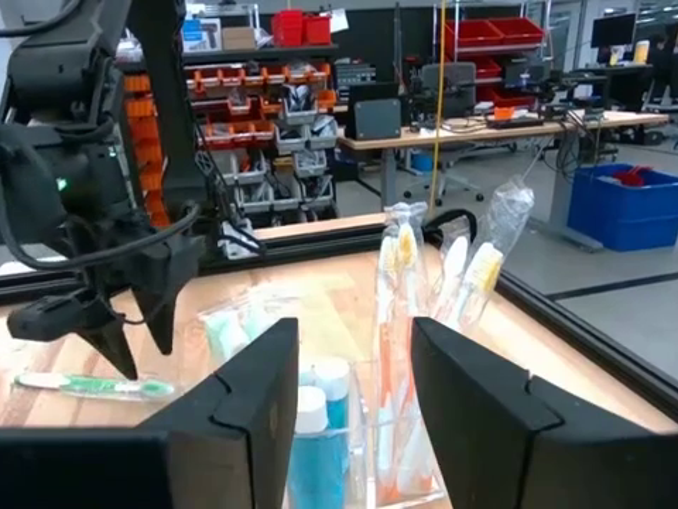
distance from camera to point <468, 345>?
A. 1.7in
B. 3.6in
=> B. 3.6in
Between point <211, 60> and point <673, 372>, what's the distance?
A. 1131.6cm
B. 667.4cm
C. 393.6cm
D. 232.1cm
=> D. 232.1cm
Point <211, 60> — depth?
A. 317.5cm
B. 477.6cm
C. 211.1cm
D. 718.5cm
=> C. 211.1cm
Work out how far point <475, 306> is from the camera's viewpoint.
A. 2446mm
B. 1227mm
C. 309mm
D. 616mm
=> C. 309mm
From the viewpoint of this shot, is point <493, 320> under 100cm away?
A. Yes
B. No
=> A. Yes
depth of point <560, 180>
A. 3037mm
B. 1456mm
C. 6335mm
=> A. 3037mm
